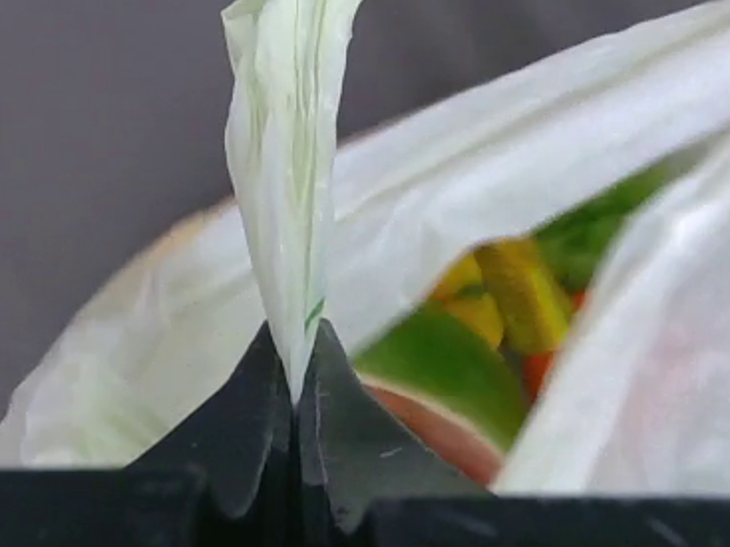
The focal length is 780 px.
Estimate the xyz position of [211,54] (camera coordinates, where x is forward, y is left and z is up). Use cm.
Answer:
(38.4, 7.8, 11.1)

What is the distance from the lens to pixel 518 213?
200mm

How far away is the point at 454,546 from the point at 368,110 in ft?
1.209

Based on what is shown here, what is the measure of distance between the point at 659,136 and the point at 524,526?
0.617ft

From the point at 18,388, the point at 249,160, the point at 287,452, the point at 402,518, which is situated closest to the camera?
the point at 402,518

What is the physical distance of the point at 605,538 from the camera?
34mm

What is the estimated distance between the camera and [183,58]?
38.3 centimetres

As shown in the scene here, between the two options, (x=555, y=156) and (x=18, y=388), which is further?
(x=18, y=388)

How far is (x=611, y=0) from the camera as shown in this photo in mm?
406

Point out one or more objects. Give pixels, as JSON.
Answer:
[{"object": "fruit", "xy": [502, 299]}]

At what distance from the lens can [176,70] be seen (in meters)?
0.382

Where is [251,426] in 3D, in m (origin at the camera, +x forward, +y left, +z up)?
(0.093, 0.014, -0.018)

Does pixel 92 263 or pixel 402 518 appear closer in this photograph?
pixel 402 518

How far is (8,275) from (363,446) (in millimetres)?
330

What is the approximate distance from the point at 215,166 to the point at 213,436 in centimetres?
30.6

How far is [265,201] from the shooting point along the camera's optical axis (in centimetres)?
11.8

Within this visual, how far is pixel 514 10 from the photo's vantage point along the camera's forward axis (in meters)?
0.401

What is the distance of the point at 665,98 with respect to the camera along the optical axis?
202 mm
